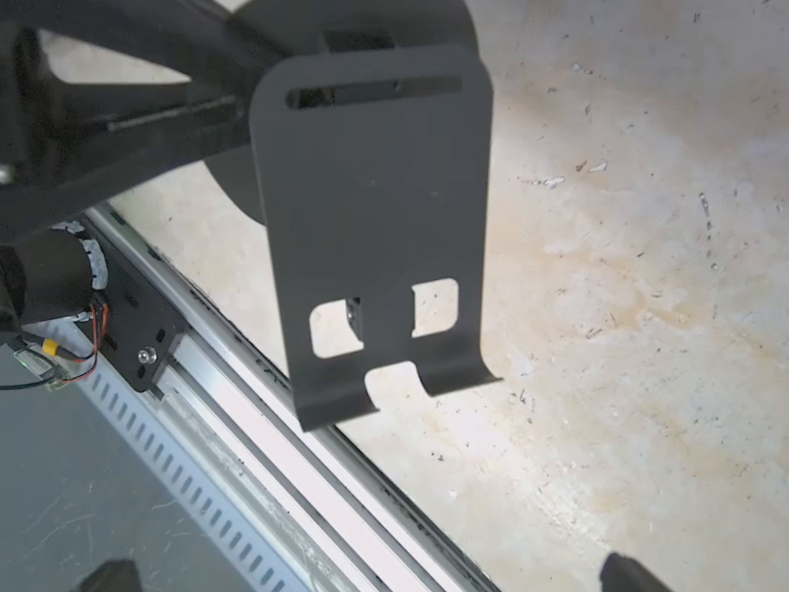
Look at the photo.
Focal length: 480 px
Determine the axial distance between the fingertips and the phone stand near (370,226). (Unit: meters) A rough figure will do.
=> 0.05 meters.
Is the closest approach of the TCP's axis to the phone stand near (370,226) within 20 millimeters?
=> No.
